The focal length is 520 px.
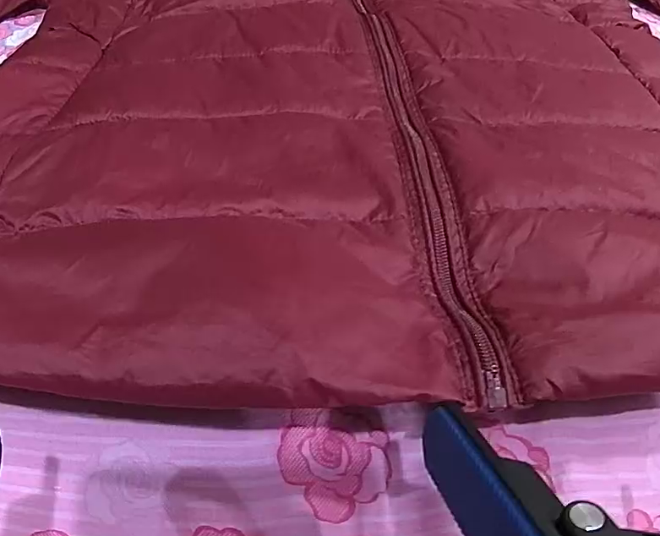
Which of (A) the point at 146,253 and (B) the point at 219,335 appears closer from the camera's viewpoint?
(B) the point at 219,335

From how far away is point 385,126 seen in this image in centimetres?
23.4

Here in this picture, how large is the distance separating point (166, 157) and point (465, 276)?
0.419 feet

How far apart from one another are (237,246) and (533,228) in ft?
0.356

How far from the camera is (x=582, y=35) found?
1.052 ft

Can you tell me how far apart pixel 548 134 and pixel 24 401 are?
0.830 ft

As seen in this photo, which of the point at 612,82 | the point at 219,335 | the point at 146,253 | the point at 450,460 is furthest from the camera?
the point at 612,82

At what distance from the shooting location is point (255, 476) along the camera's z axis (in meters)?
0.150

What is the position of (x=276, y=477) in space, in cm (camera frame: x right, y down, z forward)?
(-1.4, 6.4, 15.1)

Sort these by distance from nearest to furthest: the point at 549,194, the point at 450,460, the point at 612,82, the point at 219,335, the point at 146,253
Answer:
the point at 450,460, the point at 219,335, the point at 146,253, the point at 549,194, the point at 612,82

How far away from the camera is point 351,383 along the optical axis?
130 mm

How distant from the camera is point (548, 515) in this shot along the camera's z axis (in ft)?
0.254

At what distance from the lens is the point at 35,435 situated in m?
0.151

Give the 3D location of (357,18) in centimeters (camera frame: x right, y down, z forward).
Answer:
(2.4, -15.7, 30.7)

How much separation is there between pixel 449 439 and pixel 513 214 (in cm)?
10.9

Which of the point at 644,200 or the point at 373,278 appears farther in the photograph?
the point at 644,200

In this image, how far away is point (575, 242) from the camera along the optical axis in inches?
7.07

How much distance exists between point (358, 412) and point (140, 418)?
0.071 m

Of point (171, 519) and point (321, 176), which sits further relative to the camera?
point (321, 176)

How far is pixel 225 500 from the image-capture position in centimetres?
14.5

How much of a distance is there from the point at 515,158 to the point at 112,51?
24.1cm

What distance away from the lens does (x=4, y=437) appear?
0.149m

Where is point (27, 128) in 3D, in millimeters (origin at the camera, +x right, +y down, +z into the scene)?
(-154, -74, 232)
